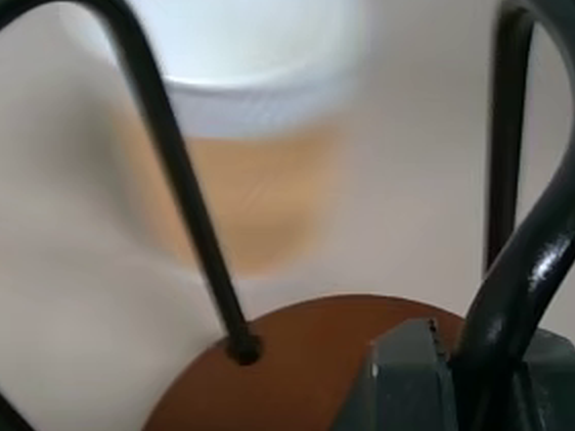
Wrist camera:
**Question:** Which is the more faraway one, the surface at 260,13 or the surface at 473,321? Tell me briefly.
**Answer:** My answer is the surface at 260,13.

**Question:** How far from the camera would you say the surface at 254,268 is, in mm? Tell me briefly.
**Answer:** Somewhere near 254 millimeters.

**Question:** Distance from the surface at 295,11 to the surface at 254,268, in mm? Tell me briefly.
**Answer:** It comes to 78 millimeters.

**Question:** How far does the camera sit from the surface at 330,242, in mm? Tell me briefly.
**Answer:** Somewhere near 273 millimeters.

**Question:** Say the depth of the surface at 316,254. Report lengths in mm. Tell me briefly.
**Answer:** The camera is 269 millimeters from the surface at 316,254.

